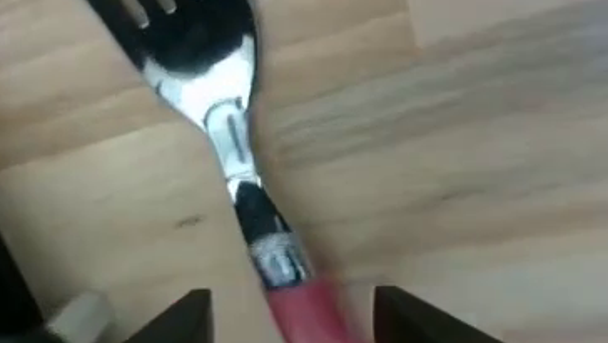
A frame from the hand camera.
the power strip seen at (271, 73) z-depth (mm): Not in this picture.
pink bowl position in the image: No pink bowl visible.
